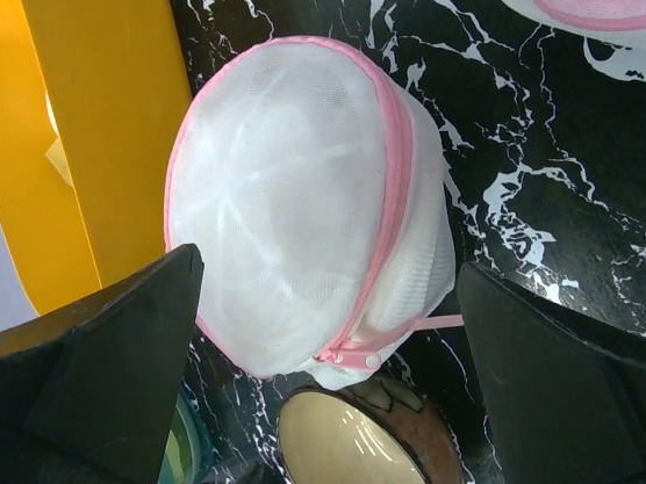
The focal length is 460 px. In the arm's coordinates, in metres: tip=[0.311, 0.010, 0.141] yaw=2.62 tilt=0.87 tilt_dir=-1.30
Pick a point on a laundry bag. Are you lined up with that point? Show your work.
Laundry bag: pixel (307, 194)
Going straight down, the gripper lands at: (386, 239)
Gap right in the picture ≈ -0.030 m
Gap up in the picture ≈ 0.015 m
Picture right, in the arm's axes = (cos(yaw), sin(yaw)) = (cos(2.62), sin(2.62)) = (-0.867, 0.498)
Picture up, in the arm's axes = (-sin(yaw), cos(yaw)) = (-0.498, -0.867)
Move = gap right × picture right + gap up × picture up = -0.030 × (-0.867, 0.498) + 0.015 × (-0.498, -0.867) = (0.019, -0.028) m
New position = tip + move = (0.311, 0.010) + (0.019, -0.028) = (0.330, -0.018) m
Distance to move = √(0.019² + (-0.028)²) = 0.034 m
Lined up (within 0.02 m)? 0.034 ≥ 0.02, so no
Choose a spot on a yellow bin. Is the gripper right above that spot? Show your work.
Yellow bin: pixel (79, 31)
Going straight down, the gripper lands at: (386, 239)
Gap right in the picture ≈ -0.240 m
Gap up in the picture ≈ 0.087 m
Picture right, in the arm's axes = (cos(yaw), sin(yaw)) = (cos(2.62), sin(2.62)) = (-0.867, 0.498)
Picture up, in the arm's axes = (-sin(yaw), cos(yaw)) = (-0.498, -0.867)
Move = gap right × picture right + gap up × picture up = -0.240 × (-0.867, 0.498) + 0.087 × (-0.498, -0.867) = (0.165, -0.195) m
New position = tip + move = (0.311, 0.010) + (0.165, -0.195) = (0.476, -0.185) m
Distance to move = √(0.165² + (-0.195)²) = 0.255 m
Lined up (within 0.02 m)? 0.255 ≥ 0.02, so no
